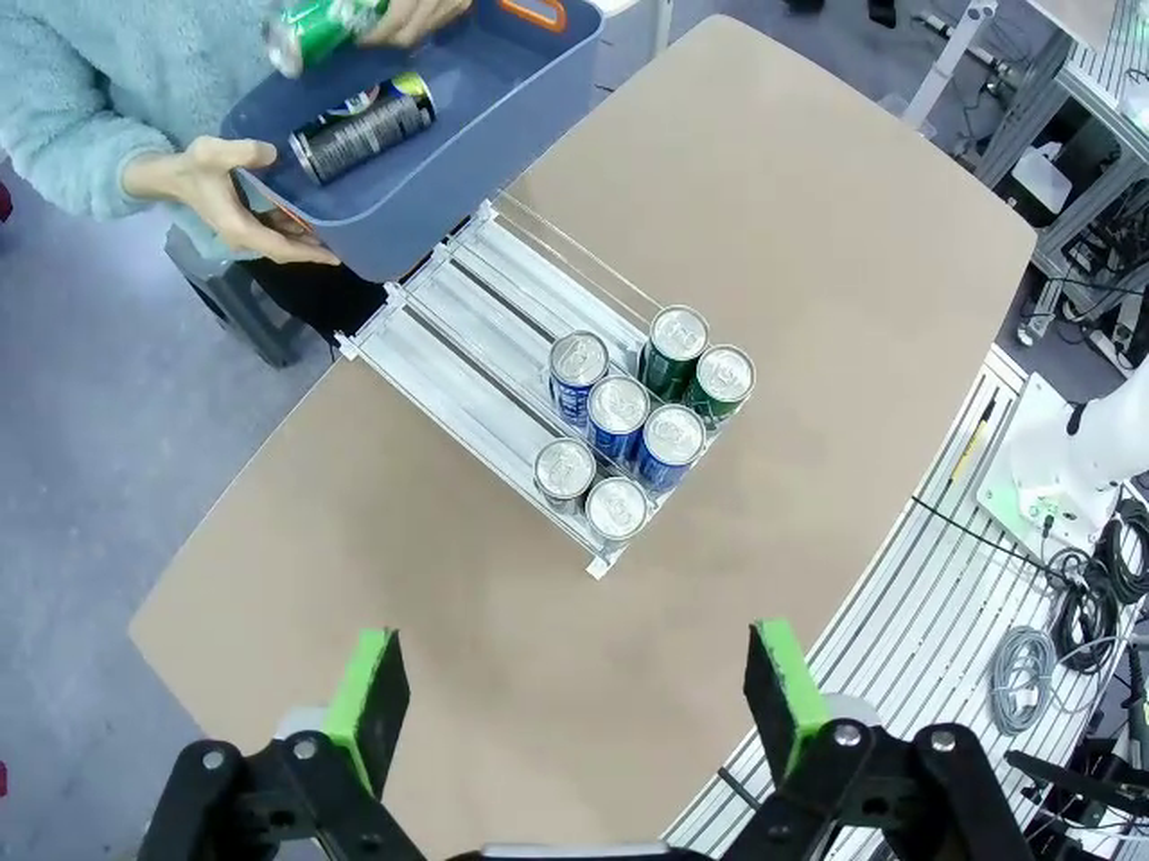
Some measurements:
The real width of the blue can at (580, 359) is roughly 0.040 metres.
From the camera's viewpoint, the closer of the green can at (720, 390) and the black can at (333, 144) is the black can.
